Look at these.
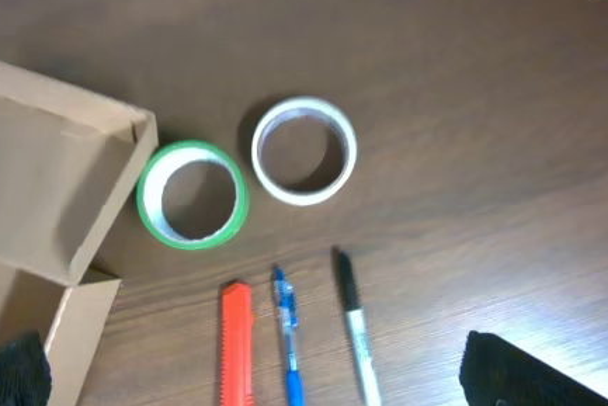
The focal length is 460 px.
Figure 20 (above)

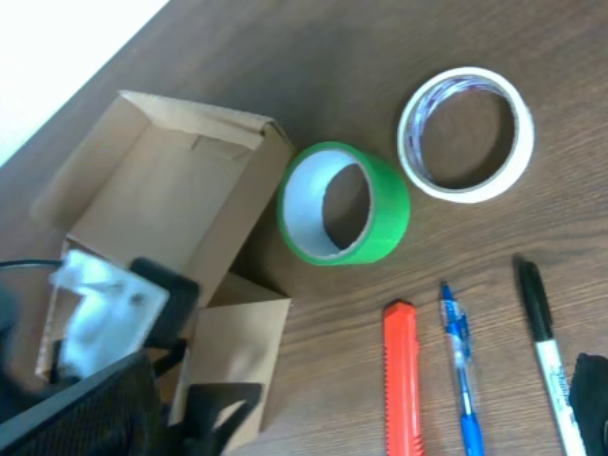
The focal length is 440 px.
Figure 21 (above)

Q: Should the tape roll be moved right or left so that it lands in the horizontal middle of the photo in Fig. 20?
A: right
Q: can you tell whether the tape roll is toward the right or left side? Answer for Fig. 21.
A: right
